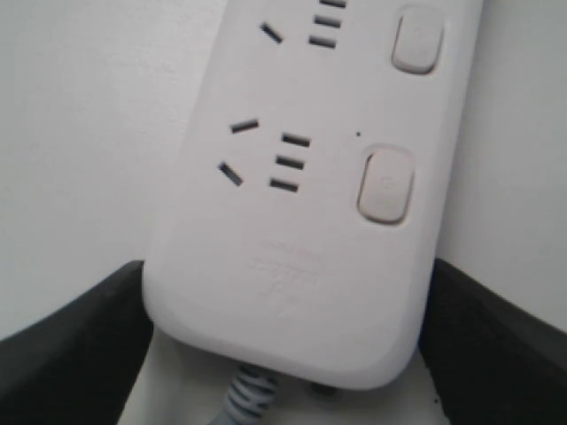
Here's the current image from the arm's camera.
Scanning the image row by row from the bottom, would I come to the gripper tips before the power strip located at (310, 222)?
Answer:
Yep.
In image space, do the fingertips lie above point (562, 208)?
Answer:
Nope.
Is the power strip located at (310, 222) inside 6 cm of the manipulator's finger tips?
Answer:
Yep.
